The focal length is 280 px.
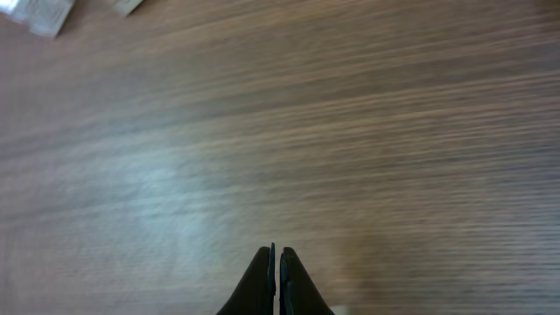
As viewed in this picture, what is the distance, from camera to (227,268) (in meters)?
0.149

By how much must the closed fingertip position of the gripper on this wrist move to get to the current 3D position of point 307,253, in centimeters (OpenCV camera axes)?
(1.5, 1.3, 4.7)

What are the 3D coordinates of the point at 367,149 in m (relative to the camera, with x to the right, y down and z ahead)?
(0.046, -0.004, 0.145)

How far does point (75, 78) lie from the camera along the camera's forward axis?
200 mm

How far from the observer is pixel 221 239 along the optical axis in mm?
153

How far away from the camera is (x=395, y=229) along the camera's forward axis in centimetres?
13.4

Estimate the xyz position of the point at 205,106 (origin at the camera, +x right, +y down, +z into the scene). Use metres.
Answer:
(-0.043, -0.030, 0.171)

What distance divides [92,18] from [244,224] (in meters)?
0.192

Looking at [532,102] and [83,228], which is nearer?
[532,102]

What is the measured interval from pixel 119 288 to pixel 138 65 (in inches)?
5.50

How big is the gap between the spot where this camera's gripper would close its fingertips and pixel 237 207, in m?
0.063

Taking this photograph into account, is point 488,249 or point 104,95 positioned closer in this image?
point 488,249

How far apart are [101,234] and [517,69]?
0.795ft

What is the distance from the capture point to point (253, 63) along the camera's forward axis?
6.69 inches

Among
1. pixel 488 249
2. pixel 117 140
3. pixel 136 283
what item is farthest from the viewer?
pixel 117 140

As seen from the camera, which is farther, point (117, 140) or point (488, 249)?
point (117, 140)

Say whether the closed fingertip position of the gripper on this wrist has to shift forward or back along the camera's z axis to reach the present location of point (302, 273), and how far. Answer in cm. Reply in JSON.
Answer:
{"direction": "back", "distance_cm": 2.2}

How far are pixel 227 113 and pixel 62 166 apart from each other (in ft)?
0.393

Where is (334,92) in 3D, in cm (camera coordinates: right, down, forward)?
(3.1, -3.5, 15.5)

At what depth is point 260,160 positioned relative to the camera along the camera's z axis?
0.157 m

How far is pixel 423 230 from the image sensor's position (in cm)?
13.2

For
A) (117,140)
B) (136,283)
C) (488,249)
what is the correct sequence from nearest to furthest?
1. (488,249)
2. (136,283)
3. (117,140)

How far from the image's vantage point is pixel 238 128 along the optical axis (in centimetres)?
16.4

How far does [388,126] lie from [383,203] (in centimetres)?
3.9

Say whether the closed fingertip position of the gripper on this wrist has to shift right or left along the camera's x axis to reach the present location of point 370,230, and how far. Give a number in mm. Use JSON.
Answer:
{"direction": "right", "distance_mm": 45}

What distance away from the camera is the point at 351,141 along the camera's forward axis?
0.484 ft

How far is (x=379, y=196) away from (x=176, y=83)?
138mm
